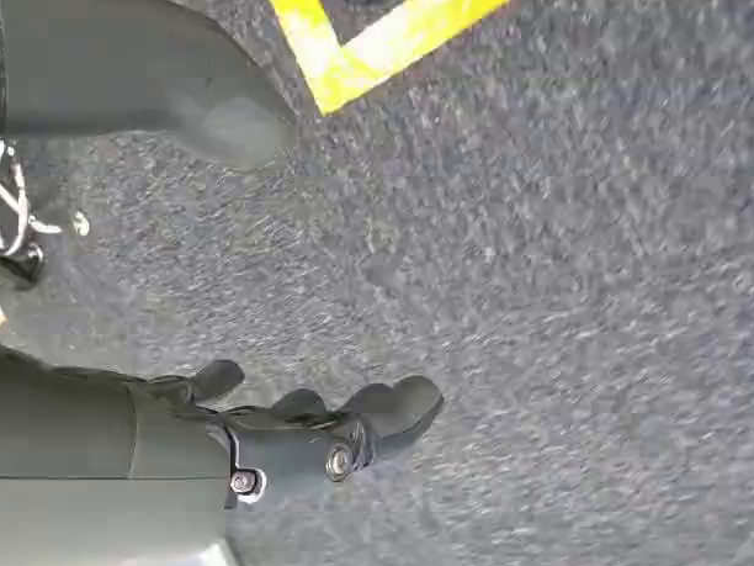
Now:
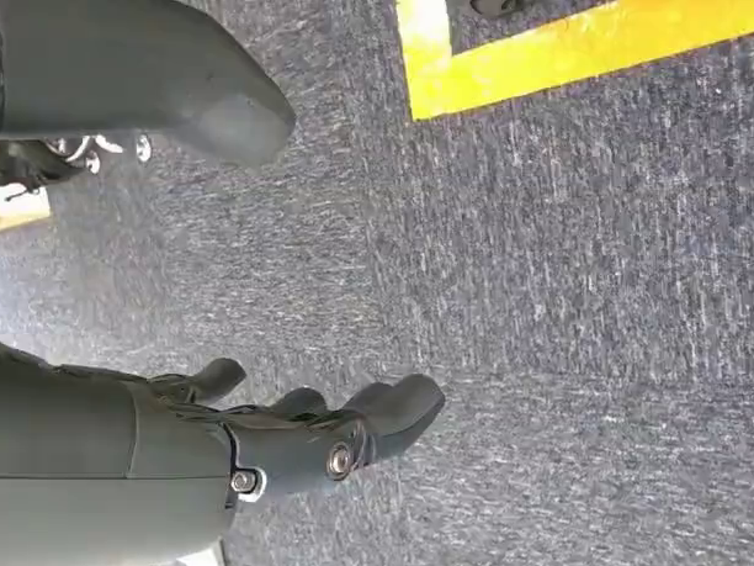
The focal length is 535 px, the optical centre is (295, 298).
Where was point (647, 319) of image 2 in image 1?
[585, 229]
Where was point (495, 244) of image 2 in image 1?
[431, 205]
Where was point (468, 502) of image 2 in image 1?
[484, 466]
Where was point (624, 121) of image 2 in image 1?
[505, 58]
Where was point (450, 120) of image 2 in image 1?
[355, 105]
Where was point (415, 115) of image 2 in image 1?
[323, 110]
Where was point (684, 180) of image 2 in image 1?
[573, 92]
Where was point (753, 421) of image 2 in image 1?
[708, 290]
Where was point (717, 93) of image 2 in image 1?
[574, 8]
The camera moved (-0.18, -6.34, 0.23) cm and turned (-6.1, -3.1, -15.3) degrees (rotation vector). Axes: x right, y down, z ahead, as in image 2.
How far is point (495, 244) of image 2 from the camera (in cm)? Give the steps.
Match in image 1: (431, 205)
Lens distortion: small
Corrected for the turn = (431, 205) rotated by (6.1, 3.1, 15.3) degrees = (494, 189)
Shift in y = 189 - 244 = -55 px
Pixels from centre = 189 - 298 = -109 px
Depth = (focal length × move down - pixels from centre × move ahead) / shift = (535 × (-6.34) - (-109) × 0.23) / (-55) = (-3391.9 - (-25.07)) / (-55) = -3366.83 / (-55) = 61.2 cm
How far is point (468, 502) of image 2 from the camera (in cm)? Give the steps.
Match in image 1: (484, 466)
Lens distortion: small
Corrected for the turn = (484, 466) rotated by (6.1, 3.1, 15.3) degrees = (467, 455)
Shift in y = 455 - 502 = -47 px
Pixels from centre = 455 - 298 = 157 px
Depth = (focal length × move down - pixels from centre × move ahead) / shift = (535 × (-6.34) - 157 × 0.23) / (-47) = (-3391.9 - 36.11) / (-47) = -3428.01 / (-47) = 72.9 cm
